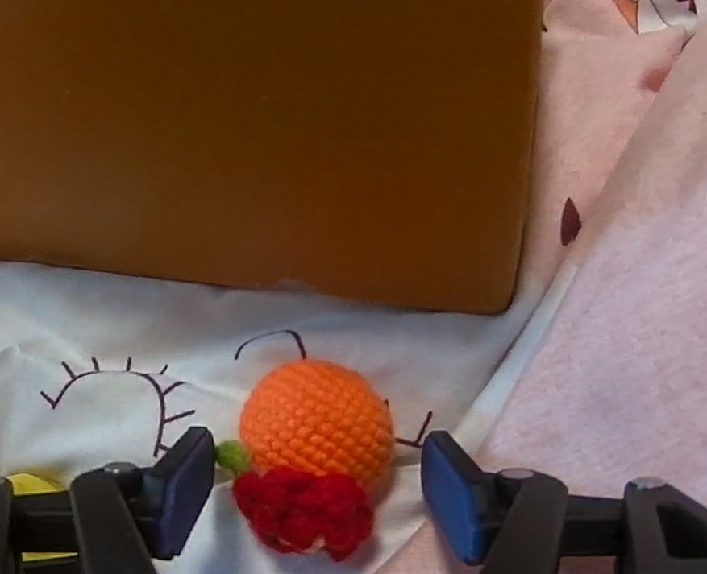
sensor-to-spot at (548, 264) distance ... 7.1 inches.
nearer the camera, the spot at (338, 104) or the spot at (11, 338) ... The spot at (338, 104).
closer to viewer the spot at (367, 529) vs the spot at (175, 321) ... The spot at (367, 529).
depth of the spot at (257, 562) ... 6.3 inches.
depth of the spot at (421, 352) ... 7.2 inches.
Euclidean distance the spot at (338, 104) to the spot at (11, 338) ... 6.0 inches.
